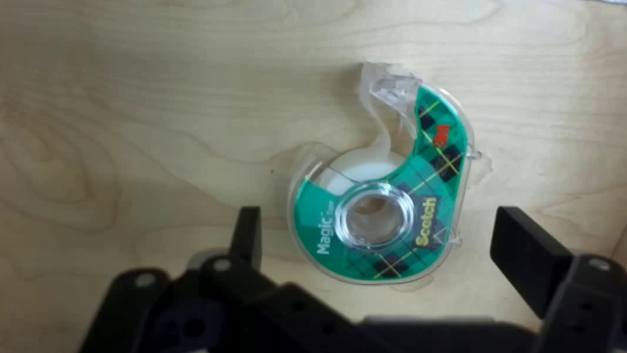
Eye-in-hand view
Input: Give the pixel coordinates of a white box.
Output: I can't tell, because I don't see any white box.
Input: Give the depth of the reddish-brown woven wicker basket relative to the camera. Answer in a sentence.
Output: No reddish-brown woven wicker basket in view, so I can't say.
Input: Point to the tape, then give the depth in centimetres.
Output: column 423, row 196, 18.0 cm
